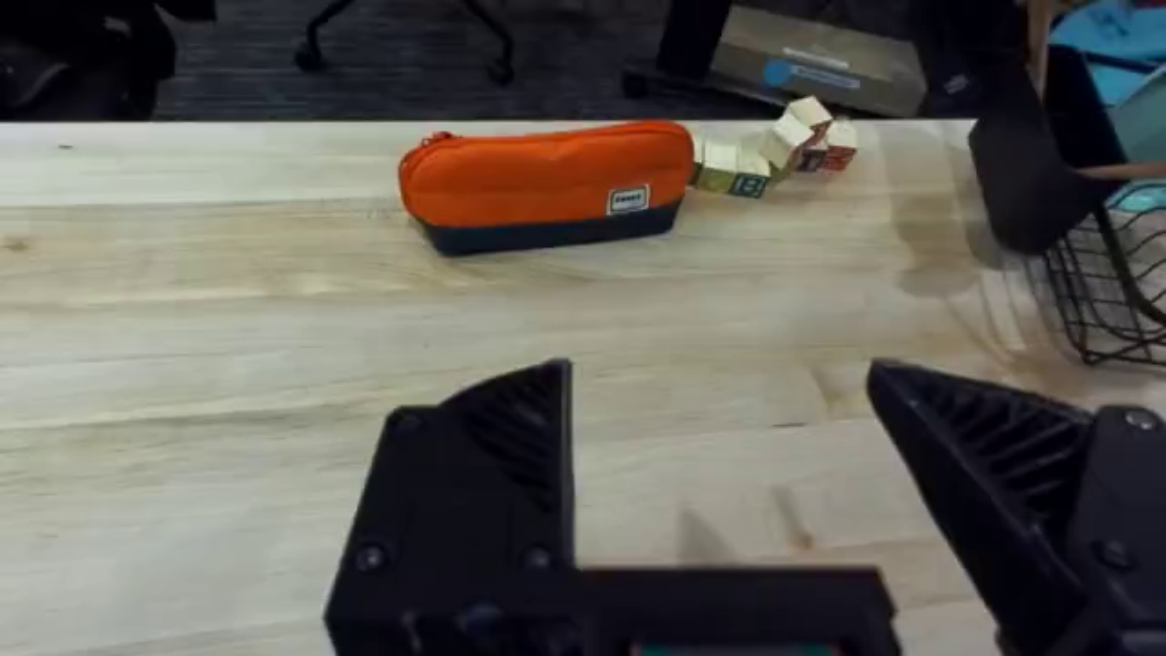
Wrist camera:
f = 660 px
In the real world, how long is the orange pouch?

0.231 meters

